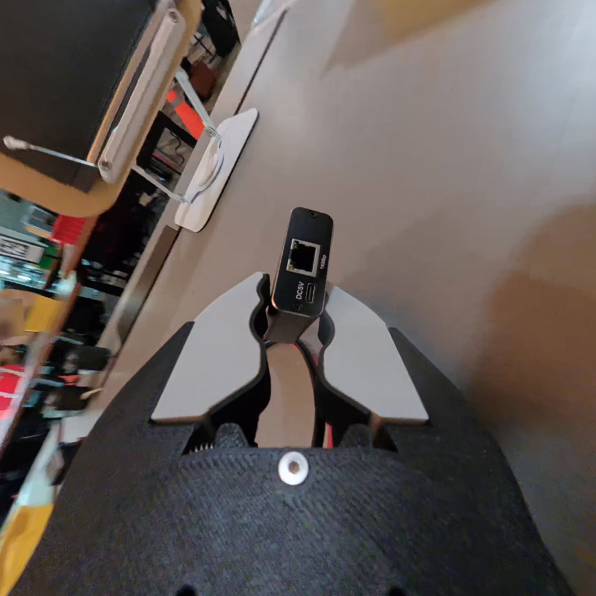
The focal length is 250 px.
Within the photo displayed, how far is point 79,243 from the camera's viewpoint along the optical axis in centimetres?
133.3

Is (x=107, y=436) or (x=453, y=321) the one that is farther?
(x=453, y=321)

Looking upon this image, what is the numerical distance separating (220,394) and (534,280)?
5.95 inches

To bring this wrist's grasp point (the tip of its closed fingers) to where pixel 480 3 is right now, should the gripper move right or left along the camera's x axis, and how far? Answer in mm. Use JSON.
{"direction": "right", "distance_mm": 140}

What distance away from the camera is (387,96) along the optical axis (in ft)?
0.738

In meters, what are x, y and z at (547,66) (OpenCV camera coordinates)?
(0.146, -0.135, 0.146)

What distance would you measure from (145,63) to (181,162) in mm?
3981

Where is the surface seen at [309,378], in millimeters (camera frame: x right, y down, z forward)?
(9, 61, 190)

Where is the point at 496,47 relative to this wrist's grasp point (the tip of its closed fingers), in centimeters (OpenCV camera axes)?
(13.7, -16.2, 2.6)

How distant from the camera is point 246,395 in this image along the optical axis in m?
0.069

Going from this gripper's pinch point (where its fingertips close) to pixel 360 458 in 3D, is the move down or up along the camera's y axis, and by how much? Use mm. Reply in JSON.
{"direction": "down", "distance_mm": 42}

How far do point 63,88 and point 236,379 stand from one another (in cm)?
41.1

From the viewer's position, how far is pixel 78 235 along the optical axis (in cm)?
139.4

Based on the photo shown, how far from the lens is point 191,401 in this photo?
67 mm

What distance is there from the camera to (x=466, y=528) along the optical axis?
0.042m

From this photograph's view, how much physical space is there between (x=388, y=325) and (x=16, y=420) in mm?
2234

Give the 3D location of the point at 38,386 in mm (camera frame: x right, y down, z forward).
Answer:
(-530, 181, 510)

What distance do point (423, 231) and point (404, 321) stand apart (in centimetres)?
6.2

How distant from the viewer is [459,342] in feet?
0.442

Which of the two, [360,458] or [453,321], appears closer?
[360,458]

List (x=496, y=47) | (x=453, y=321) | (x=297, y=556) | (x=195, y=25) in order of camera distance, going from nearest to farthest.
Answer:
(x=297, y=556) → (x=453, y=321) → (x=496, y=47) → (x=195, y=25)

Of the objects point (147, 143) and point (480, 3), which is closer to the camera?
point (480, 3)

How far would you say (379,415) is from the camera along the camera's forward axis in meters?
0.063

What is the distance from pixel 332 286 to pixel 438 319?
73 mm

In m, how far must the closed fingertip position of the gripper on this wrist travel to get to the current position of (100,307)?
2.472

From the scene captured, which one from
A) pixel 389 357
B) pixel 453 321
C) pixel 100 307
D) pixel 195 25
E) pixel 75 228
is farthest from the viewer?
pixel 100 307

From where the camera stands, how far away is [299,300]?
102 millimetres
